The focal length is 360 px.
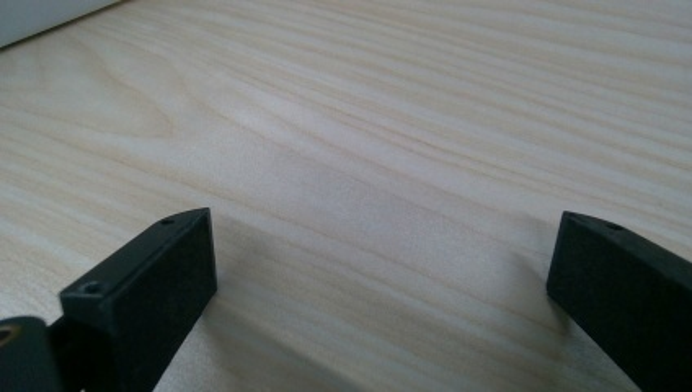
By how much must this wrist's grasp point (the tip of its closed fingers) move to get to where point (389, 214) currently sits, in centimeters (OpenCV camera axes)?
(0.5, -0.1, -0.1)

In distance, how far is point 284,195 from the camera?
0.114 m

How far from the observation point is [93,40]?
144 mm

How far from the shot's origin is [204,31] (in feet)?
0.481

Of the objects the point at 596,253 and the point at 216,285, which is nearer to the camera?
the point at 596,253

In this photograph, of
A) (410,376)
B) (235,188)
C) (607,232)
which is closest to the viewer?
(607,232)

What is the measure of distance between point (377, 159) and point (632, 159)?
0.087 metres

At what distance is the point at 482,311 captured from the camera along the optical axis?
0.324 feet

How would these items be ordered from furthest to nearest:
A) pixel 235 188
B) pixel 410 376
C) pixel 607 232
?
pixel 235 188 > pixel 410 376 > pixel 607 232

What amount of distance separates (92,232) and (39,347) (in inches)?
2.87

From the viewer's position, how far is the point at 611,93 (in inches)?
5.19

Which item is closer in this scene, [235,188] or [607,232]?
[607,232]

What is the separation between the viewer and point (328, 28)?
0.485ft

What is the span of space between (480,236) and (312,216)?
0.171 ft

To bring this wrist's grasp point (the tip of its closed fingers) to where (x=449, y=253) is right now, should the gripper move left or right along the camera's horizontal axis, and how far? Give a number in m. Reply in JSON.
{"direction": "right", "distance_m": 0.022}

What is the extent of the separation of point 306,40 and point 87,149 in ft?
0.295

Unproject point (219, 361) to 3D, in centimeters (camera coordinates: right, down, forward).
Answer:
(-3.3, 4.4, 9.4)

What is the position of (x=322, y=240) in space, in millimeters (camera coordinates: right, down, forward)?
(-7, 14, 108)

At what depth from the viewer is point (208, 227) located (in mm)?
80

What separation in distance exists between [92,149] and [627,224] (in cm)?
17.7

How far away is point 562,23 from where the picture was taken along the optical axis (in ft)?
0.488

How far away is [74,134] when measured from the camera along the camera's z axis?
123mm

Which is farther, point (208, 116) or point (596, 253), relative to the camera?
point (208, 116)

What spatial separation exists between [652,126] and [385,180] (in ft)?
0.322

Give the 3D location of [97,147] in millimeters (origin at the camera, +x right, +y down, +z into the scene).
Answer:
(-85, -16, 121)

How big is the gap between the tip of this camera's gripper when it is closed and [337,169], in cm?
2.0

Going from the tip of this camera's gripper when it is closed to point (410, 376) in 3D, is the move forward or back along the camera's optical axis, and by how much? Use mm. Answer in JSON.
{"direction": "back", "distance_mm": 20}
